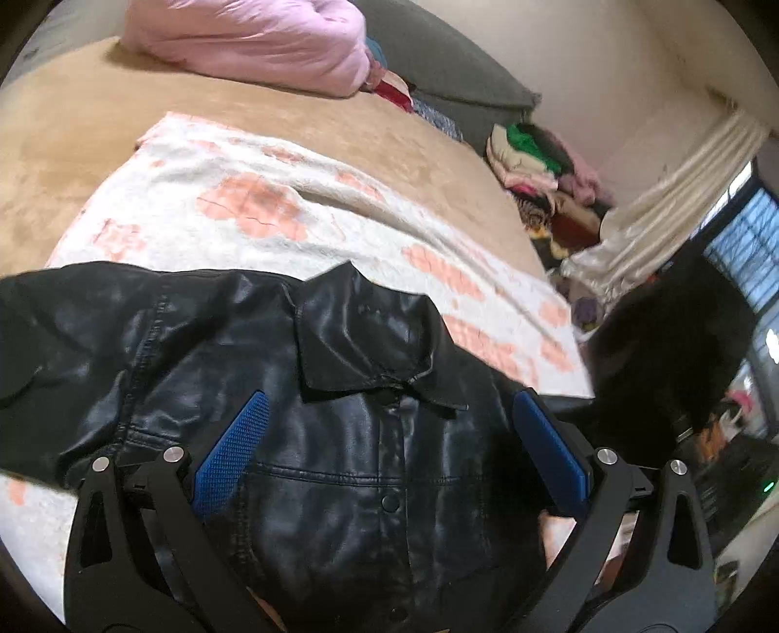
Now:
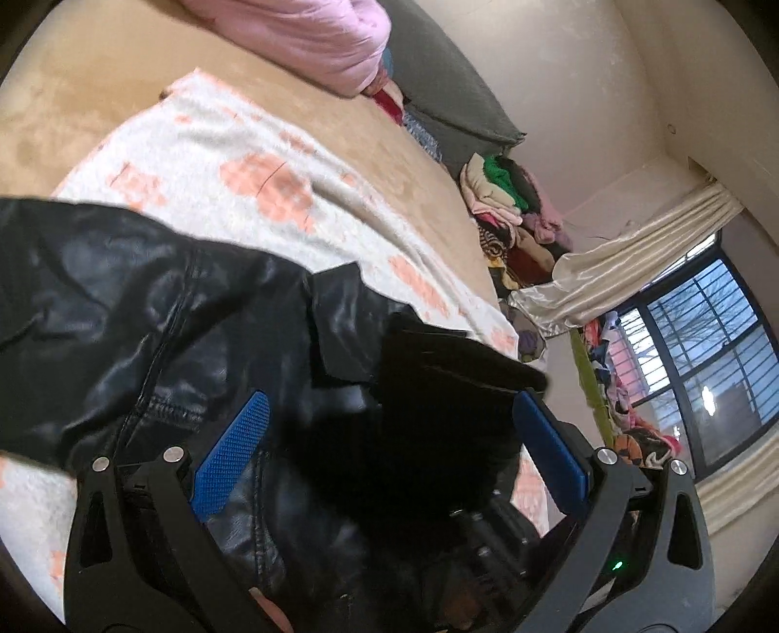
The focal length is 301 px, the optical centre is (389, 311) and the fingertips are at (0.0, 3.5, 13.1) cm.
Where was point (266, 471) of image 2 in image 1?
[253, 489]
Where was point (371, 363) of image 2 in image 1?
[372, 366]
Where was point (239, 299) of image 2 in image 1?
[211, 324]
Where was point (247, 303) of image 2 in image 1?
[221, 326]
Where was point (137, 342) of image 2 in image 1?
[113, 379]
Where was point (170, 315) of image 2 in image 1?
[139, 351]
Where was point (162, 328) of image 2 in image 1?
[133, 364]
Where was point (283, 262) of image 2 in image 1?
[262, 278]
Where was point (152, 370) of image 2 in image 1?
[127, 403]
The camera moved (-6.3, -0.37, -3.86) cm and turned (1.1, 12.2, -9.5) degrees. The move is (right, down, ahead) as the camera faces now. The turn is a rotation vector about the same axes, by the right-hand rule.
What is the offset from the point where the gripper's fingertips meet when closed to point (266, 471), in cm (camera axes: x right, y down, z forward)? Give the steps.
Same point in image 1: (253, 489)
Lens distortion: too large to triangulate
Estimated depth: about 17.6 cm
Right of the camera: about -8.6 cm
Down from the camera: about 11.2 cm
From the fingertips = (right, down, depth) - fingertips = (-8.6, 11.2, 17.6) - (0.0, 3.5, 13.1) = (-8.6, 7.7, 4.5) cm
Between the fingers? no
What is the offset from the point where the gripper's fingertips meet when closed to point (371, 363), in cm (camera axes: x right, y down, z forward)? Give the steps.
Same point in image 1: (372, 366)
Lens distortion: small
Without the rotation = (372, 366) rotated by (-1.1, -12.2, 9.5) degrees = (296, 365)
Shift in x = 296 - 371 = -75 px
Pixels from centre = 296 - 389 = -93 px
Depth = (focal length * move right - pixels from centre * move ahead) / shift = (301 * (-6.3) - (-93) * (-3.86)) / (-75) = (-1896.3 - 358.98) / (-75) = -2255.28 / (-75) = 30.1 cm
Right of the camera = (x - centre x) * depth / focal length = (371 - 389) * 30.1 / 301 = -1.8 cm
Down from the camera = (y - centre y) * depth / focal length = (363 - 311) * 30.1 / 301 = 5.2 cm
From the fingertips = (right, down, depth) - fingertips = (-1.8, 5.2, 30.1) - (0.0, 3.5, 13.1) = (-1.8, 1.7, 17.0) cm
Between the fingers? no
